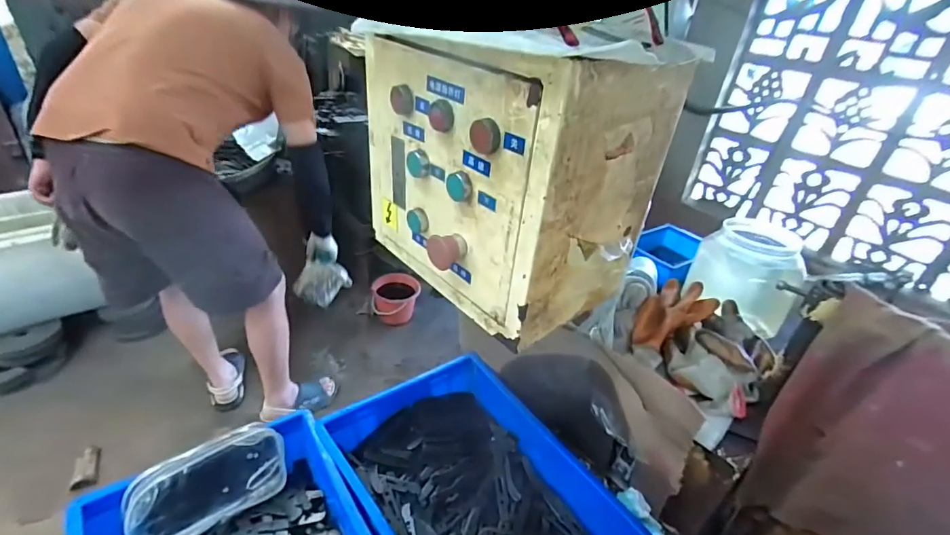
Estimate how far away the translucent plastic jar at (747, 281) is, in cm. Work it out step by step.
Opposite edges: (698, 246), (795, 303)
Physical size ≈ 19.9 cm
Size in pixels = √((795 − 698)² + (303 − 246)²) = 113 px
Focal length ≈ 440 px
Depth = focal length × physical size ÷ size in pixels = 440 × 19.9 ÷ 113 = 77.5 cm
